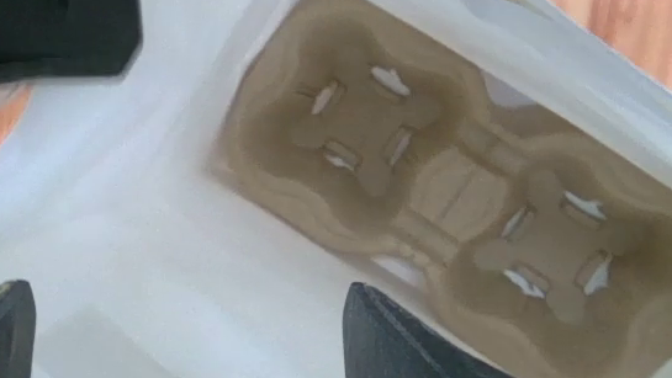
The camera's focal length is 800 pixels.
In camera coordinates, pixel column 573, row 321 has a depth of 33.8 centimeters.
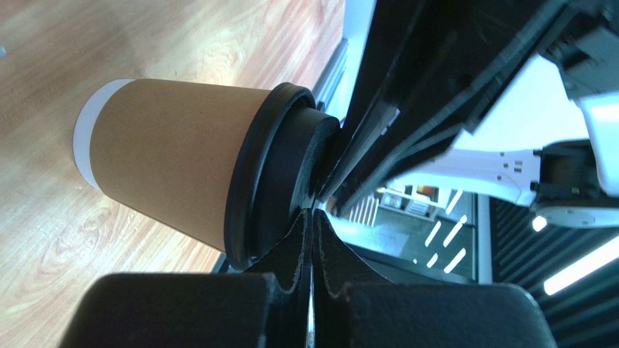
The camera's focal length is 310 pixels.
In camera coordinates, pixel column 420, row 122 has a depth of 13.2 centimeters.
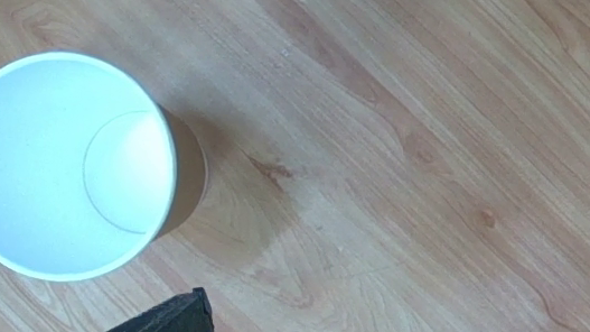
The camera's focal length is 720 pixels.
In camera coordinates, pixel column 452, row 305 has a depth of 35.9 centimeters.
